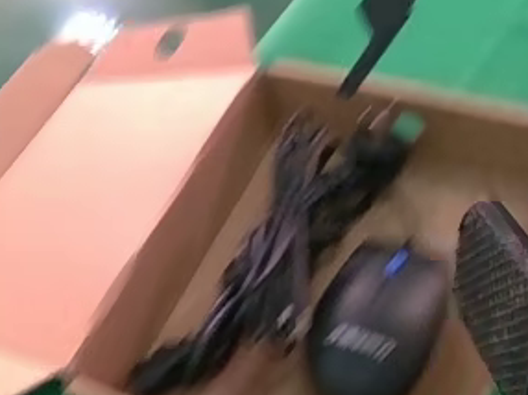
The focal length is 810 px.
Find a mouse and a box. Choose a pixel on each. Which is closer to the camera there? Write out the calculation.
Mouse: pixel (381, 309), depth ≈ 38.1 cm
Box: pixel (98, 181), depth ≈ 52.1 cm
Compare the depths: 38.1 < 52.1
Closer to the camera: mouse
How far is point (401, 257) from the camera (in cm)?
40.1
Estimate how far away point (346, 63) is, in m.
0.561
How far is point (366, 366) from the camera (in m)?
0.375
